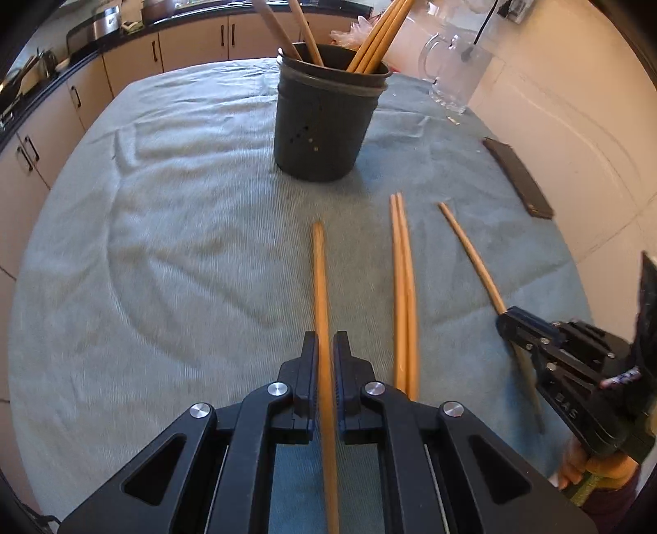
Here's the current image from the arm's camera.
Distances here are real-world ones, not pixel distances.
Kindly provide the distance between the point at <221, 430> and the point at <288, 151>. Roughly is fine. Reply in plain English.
Close to 19cm.
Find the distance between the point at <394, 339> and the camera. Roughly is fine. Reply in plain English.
15cm from the camera.
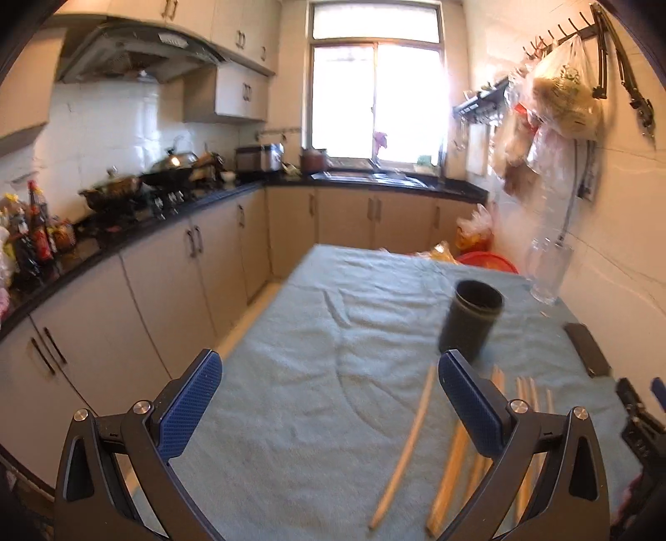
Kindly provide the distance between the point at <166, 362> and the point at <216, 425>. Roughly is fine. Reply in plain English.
Close to 88cm.
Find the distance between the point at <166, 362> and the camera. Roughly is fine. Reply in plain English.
87cm from the camera.
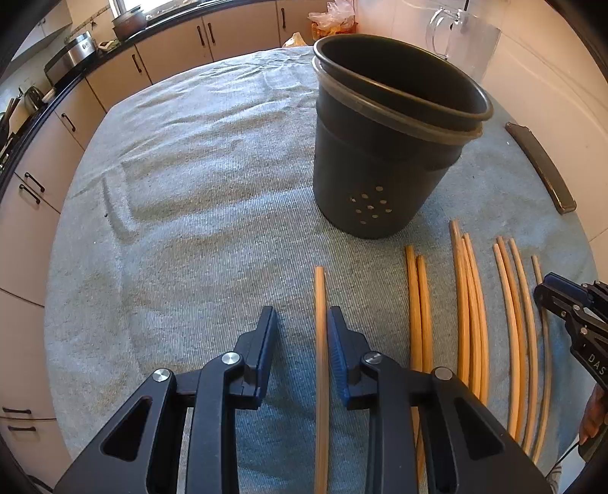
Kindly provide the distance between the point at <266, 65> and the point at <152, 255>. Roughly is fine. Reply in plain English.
Close to 29cm.
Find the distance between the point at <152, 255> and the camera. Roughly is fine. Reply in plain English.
14cm from the camera.
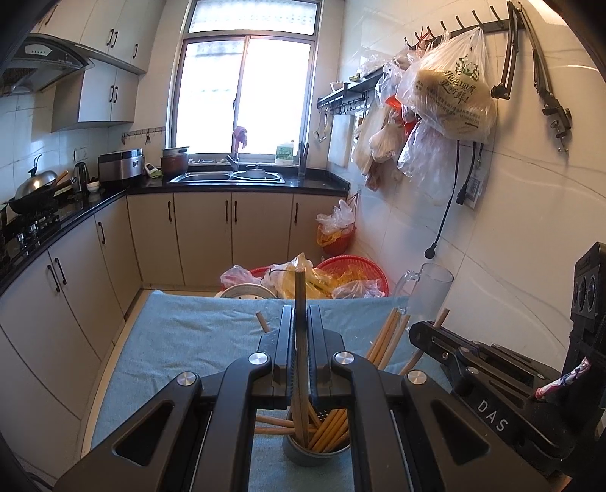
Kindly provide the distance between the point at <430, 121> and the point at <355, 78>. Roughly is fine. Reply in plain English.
Close to 70cm.
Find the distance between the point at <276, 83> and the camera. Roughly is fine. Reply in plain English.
152cm from the camera.
